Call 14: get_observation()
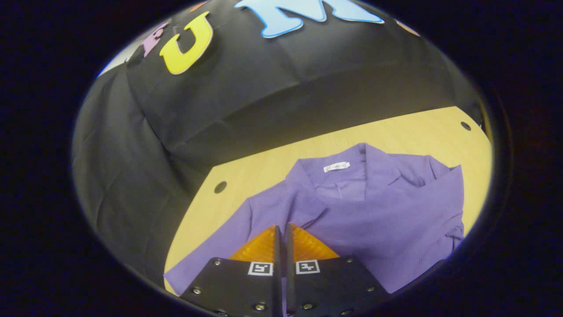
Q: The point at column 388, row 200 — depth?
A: 6.2 inches
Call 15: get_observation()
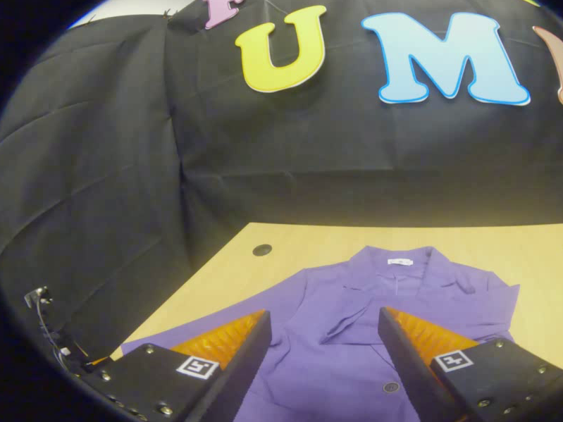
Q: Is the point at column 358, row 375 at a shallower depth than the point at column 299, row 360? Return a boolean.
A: True
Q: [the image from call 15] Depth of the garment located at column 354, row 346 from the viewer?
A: 10.3 inches
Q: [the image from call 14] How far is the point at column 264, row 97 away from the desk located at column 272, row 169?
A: 8.6 inches
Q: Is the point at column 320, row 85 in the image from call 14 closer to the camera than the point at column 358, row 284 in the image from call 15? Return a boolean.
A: True
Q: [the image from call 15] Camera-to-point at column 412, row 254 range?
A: 15.9 inches
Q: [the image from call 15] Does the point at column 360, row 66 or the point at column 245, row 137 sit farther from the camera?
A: The point at column 245, row 137
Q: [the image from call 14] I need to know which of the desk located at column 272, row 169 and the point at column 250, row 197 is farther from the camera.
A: The desk located at column 272, row 169
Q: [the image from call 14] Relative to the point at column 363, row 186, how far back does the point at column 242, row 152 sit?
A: 11.6 inches
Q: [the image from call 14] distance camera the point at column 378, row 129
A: 11.4 inches
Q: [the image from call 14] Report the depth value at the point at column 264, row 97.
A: 13.2 inches
